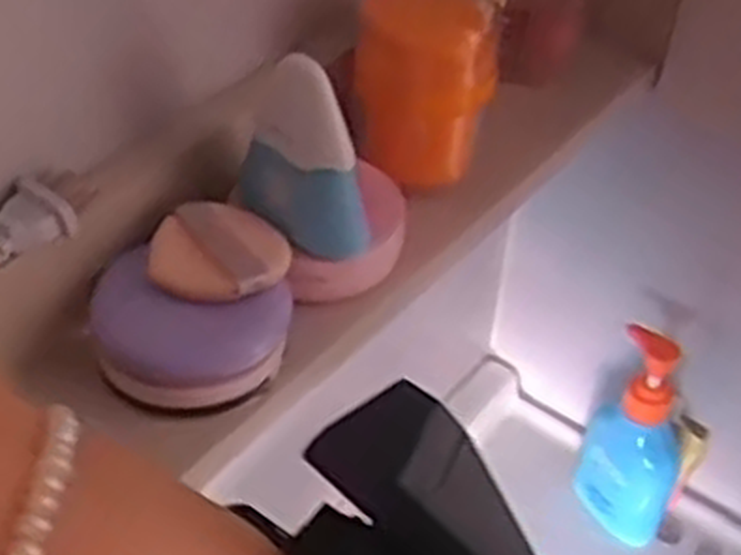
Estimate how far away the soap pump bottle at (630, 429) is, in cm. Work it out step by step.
Edges: (672, 339), (607, 531)
Physical size ≈ 14.0 cm
Size in the image = √((672 − 607)² + (531 − 339)²) = 203 px
Focal length ≈ 1130 px
Depth = focal length × physical size / size in the image = 1130 × 14.0 / 203 = 77.9 cm
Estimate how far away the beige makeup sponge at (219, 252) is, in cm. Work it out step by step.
Edges: (148, 252), (292, 252)
Physical size ≈ 5.4 cm
Size in the image = 292 − 148 = 144 px
Depth = focal length × physical size / size in the image = 1130 × 5.4 / 144 = 42.4 cm
